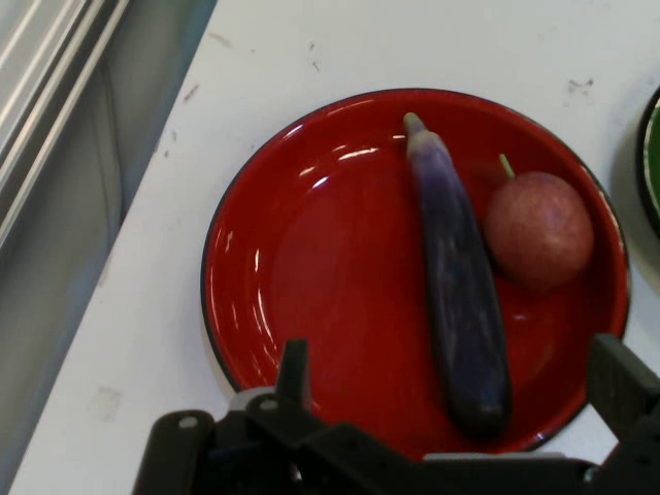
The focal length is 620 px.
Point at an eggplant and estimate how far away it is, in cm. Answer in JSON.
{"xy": [466, 327], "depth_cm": 33.5}
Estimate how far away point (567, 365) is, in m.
0.343
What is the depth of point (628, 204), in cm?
39.9
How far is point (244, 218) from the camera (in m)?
0.407
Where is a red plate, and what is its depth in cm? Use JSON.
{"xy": [312, 252], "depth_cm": 41.0}
